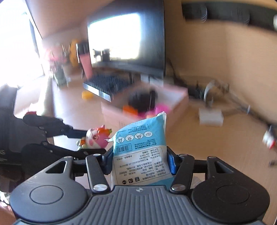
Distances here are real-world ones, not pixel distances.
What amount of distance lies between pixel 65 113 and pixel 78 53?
0.686 meters

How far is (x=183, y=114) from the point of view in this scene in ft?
1.332

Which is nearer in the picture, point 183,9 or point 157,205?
point 157,205

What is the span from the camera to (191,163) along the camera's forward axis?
7.8 cm

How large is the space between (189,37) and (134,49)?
23.5 cm

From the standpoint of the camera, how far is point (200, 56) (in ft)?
1.415

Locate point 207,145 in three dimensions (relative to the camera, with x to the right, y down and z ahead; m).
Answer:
(0.171, 0.079, 0.288)

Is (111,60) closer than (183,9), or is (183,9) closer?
(183,9)

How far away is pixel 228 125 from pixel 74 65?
62.29 inches

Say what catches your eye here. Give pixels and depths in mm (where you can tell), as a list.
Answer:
- packet (139, 148): 118 mm
- small white box (211, 116): 351 mm
- figurine (97, 138)

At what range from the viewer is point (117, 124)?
37.4cm

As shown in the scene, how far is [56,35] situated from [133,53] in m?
1.528

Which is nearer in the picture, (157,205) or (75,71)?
(157,205)

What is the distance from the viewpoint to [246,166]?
8.14 inches

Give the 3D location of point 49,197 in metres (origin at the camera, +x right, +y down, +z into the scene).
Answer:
(-0.041, 0.038, 0.041)

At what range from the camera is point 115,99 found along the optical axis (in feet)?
1.455

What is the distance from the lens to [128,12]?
458mm

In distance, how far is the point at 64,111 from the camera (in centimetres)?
55.5
